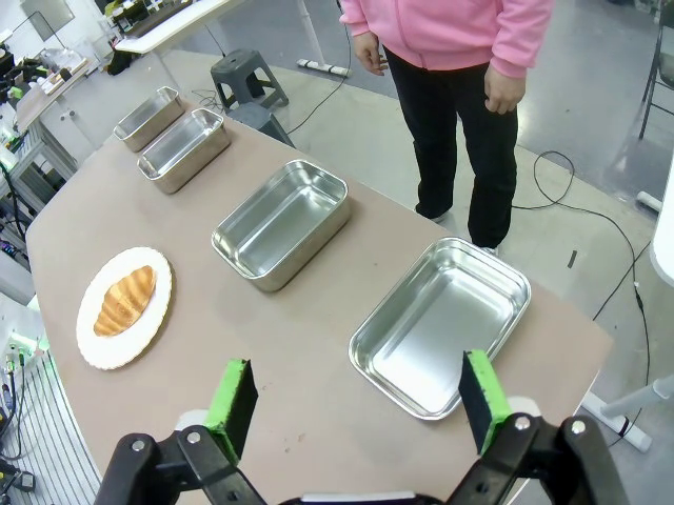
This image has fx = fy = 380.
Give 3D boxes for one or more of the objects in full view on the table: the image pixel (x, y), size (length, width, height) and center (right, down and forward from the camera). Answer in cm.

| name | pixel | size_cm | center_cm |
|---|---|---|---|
| rectangular metal tray | [458, 297] | [18.3, 12.7, 4.8] | [11.3, 8.1, 39.5] |
| rectangular metal tray | [268, 239] | [18.7, 13.9, 5.4] | [-7.1, -4.0, 52.6] |

